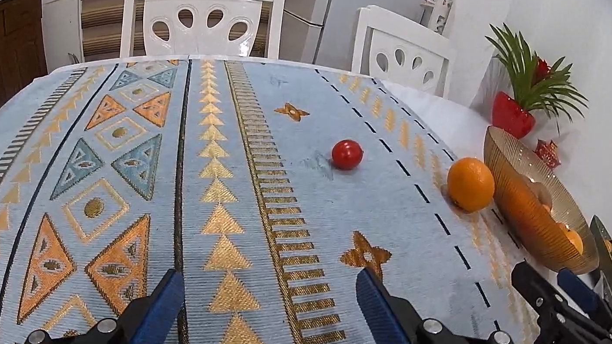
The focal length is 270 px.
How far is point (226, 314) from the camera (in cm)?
13.6
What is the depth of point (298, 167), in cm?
23.4
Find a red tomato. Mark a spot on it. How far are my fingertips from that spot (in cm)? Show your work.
Where the fingertips would meet: at (267, 273), depth ≈ 13.1 cm
Red tomato: at (346, 154), depth ≈ 23.0 cm
Forward = object depth - fingertip depth = 23.0 - 13.1 = 9.9 cm
Right of the fingertips ≈ 7.0 cm
Down from the fingertips ≈ -7.8 cm
Total distance = √(forward² + right² + down²) = √(9.9² + 7.0² + (-7.8)²) = 14.4 cm
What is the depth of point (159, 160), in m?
0.212
